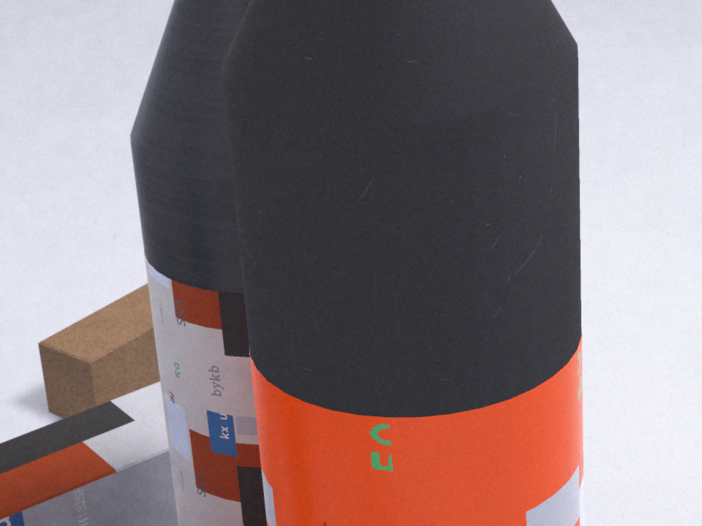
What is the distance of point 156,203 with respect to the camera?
0.537 meters

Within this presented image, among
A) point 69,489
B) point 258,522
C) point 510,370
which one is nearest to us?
point 510,370

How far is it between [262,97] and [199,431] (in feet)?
0.515

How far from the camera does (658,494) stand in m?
0.696

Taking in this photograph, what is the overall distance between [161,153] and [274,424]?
0.092 metres

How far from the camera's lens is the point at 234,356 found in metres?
0.545

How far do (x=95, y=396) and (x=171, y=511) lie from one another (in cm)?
8.7

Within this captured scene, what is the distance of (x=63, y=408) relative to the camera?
770 millimetres

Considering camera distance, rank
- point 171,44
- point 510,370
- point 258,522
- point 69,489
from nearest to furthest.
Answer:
point 510,370
point 171,44
point 258,522
point 69,489

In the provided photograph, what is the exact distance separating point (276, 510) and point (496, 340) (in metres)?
0.085

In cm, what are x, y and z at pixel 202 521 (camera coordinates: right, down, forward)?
(-4.6, 8.0, 58.2)

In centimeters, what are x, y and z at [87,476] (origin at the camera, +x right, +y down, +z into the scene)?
(-9.3, 7.5, 65.9)

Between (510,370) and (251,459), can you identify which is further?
(251,459)

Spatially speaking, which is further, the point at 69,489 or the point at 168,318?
the point at 69,489

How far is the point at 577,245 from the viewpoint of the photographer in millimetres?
472

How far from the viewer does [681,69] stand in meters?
1.086

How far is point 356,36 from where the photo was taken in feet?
1.396

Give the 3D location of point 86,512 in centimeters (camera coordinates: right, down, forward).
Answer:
(-9.3, 8.8, 66.0)

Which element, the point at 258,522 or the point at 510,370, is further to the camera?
the point at 258,522

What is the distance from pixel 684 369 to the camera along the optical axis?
0.778 meters

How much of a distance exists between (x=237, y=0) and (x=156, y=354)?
11.26 inches

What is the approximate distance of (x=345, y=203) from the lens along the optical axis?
0.435 meters

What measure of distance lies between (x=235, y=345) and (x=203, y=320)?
0.038ft
